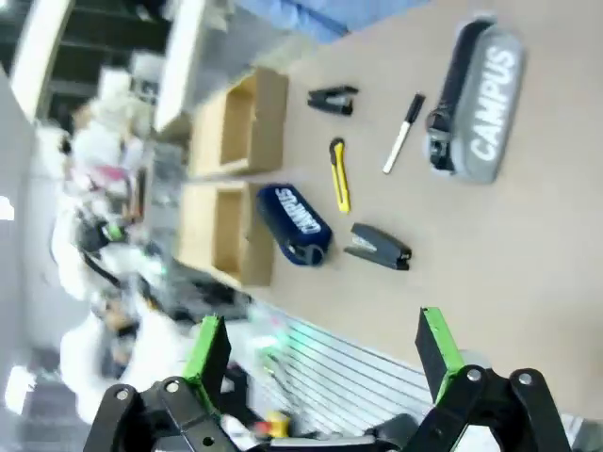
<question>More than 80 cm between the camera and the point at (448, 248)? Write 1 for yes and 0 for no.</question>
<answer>0</answer>
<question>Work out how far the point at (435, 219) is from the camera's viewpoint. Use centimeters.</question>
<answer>47.1</answer>
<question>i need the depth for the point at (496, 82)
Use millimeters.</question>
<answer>355</answer>
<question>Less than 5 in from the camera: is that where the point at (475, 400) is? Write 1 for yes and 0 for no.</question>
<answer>1</answer>
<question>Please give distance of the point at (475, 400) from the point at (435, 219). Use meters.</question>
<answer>0.421</answer>
